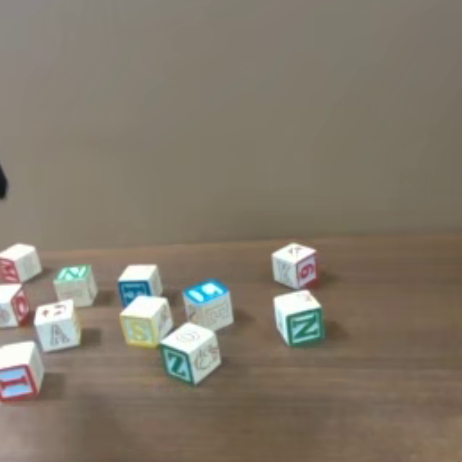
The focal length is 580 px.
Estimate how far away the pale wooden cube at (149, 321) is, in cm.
48.0
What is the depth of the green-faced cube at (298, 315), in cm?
45.2
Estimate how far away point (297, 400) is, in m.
0.391
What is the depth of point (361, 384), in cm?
39.9
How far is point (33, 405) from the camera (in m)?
0.420
